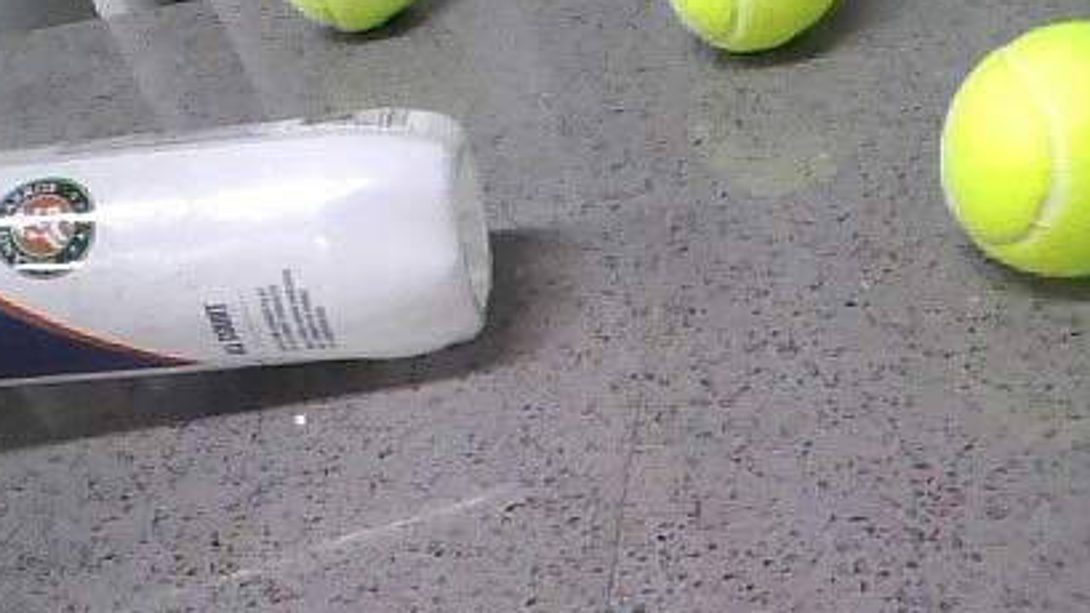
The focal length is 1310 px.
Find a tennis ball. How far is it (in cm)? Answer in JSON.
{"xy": [1078, 131], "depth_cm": 32.6}
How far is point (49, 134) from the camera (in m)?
0.597
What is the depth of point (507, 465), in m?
0.362
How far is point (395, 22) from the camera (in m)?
0.599
